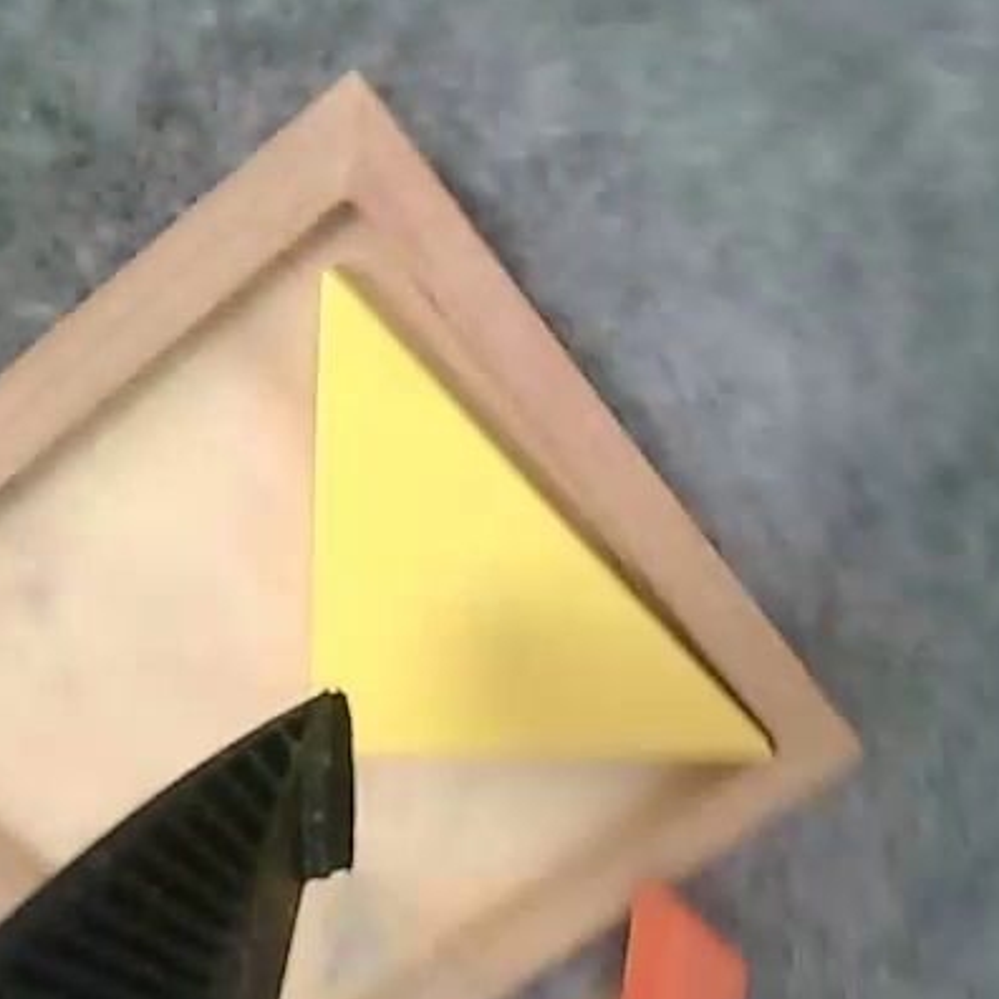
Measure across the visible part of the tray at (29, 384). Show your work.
Actual size ≈ 12.6 cm
Edge pixels: (7, 368), (528, 976)
Size in pixels = √((528 - 7)² + (976 - 368)²) = 801 px
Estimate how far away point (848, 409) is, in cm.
16.5
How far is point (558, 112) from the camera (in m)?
0.147
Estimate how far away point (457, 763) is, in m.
0.178
